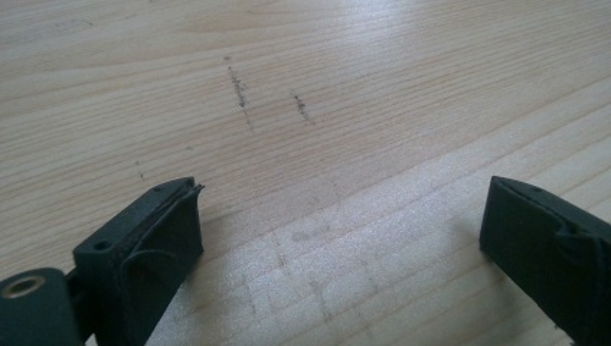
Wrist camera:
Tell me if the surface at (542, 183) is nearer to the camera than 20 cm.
Yep.
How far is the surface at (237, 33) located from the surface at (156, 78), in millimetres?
My estimate is 41 mm.
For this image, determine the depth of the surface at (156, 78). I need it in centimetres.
Around 13.1 cm.
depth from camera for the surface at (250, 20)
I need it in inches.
Close to 5.8 in.
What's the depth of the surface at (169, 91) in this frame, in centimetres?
It's 12.8 cm away.
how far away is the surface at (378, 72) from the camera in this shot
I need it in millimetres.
The camera is 132 mm from the surface at (378, 72).
